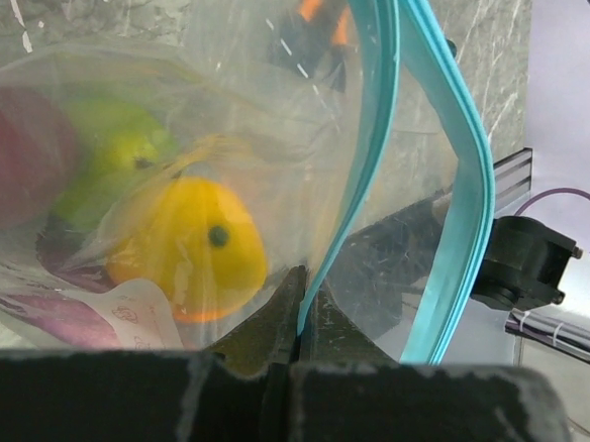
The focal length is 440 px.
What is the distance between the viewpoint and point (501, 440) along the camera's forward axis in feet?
0.095

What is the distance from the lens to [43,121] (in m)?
0.243

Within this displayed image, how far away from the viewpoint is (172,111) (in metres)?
0.279

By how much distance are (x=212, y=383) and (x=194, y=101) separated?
0.272m

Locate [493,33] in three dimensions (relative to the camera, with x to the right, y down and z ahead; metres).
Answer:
(0.241, -0.227, 0.512)

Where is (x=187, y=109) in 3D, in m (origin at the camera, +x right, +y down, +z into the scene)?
(-0.068, -0.071, 0.285)

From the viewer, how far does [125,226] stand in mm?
261

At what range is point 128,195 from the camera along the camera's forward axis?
264 millimetres

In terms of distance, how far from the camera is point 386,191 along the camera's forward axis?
1.434 feet

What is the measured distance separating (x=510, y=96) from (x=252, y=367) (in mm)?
617

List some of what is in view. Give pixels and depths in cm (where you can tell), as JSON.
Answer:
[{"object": "green apple", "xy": [112, 153], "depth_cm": 26.0}, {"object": "blue-green zipper", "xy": [375, 133]}]

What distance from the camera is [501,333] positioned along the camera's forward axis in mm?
718

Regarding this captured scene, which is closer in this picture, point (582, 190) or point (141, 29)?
point (141, 29)

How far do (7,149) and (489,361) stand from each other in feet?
2.394

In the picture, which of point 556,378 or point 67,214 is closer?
point 67,214

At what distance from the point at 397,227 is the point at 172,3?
11.78 inches

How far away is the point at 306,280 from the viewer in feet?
0.422

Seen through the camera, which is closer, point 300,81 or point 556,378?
point 300,81
